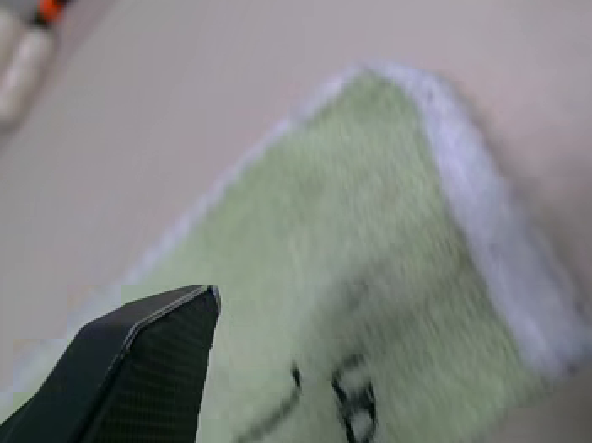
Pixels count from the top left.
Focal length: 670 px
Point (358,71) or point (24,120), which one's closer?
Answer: That's point (358,71).
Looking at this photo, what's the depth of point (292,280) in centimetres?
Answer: About 16.0 cm.
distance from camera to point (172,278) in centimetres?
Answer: About 20.8 cm from the camera.
